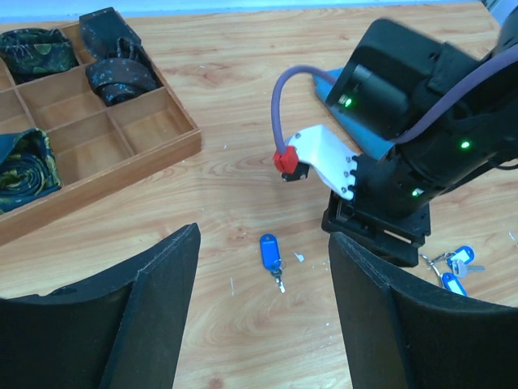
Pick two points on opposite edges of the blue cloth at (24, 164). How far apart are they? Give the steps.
Physical size ≈ 7.4 cm
Edge pixels: (18, 133), (31, 200)
Size in pixels = √((31 - 18)² + (200 - 133)²) = 68 px
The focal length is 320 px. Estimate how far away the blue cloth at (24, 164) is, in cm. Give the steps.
Depth = focal length × physical size / size in pixels = 320 × 7.4 / 68 = 34.8 cm
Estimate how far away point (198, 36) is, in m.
0.56
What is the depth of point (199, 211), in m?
0.42
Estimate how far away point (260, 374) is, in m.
0.35
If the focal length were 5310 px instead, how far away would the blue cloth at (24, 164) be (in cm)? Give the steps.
Depth = focal length × physical size / size in pixels = 5310 × 7.4 / 68 = 577.9 cm
